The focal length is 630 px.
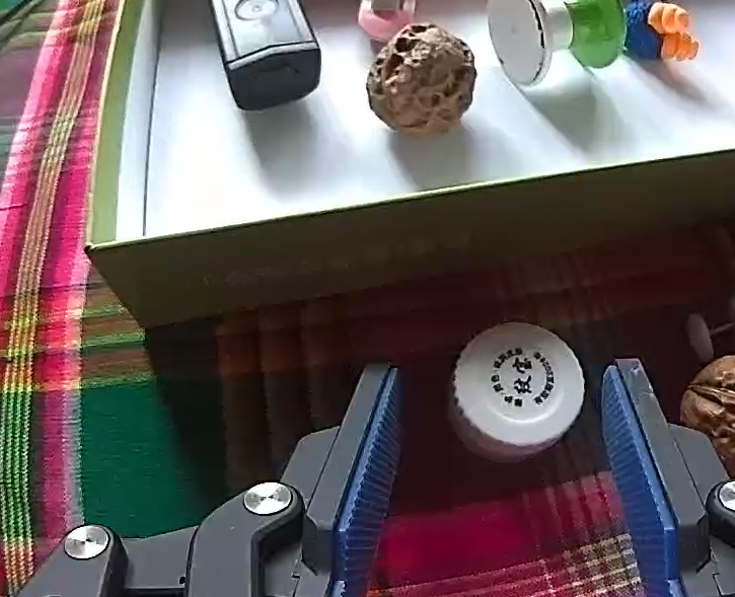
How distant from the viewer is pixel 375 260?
5.41 inches

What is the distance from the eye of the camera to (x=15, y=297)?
15.3 centimetres

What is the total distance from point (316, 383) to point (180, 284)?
3.7 cm

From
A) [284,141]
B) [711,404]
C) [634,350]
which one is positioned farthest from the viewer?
[284,141]

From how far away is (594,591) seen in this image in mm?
117

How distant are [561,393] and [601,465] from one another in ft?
0.080

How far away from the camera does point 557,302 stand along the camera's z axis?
0.147 meters

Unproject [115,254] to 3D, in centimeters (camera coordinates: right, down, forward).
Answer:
(-5.1, -0.7, 11.8)

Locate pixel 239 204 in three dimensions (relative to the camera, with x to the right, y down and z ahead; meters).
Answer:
(-0.034, -0.024, 0.162)

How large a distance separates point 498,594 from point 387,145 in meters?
0.118

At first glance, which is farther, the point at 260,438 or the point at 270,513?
the point at 260,438

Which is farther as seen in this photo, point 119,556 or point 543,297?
point 543,297

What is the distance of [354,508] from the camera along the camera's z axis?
8.5 cm

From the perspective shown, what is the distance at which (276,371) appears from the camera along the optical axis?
0.467ft

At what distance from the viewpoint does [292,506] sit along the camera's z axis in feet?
0.274

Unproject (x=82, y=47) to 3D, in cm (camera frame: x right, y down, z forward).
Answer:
(-10.8, -8.5, 19.8)

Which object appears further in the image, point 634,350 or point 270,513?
point 634,350

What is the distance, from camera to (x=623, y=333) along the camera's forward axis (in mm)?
143

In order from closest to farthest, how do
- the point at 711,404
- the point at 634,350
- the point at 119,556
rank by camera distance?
the point at 119,556 < the point at 711,404 < the point at 634,350

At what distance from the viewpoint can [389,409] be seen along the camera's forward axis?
0.113 metres

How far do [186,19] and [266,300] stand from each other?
11.7 cm

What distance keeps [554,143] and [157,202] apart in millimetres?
113

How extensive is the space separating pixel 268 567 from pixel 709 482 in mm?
62
